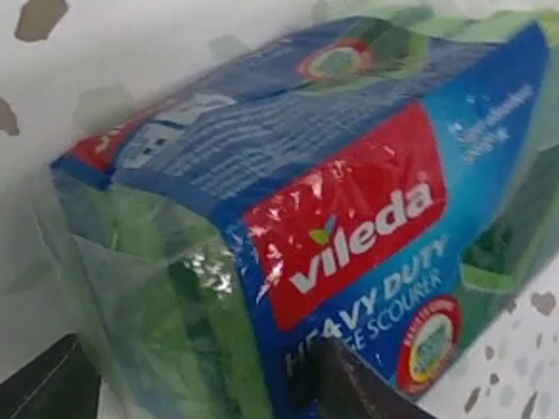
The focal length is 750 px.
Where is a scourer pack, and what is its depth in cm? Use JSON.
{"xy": [358, 182], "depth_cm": 14.1}
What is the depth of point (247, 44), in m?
0.198
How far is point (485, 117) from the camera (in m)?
0.165
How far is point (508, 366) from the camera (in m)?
0.358
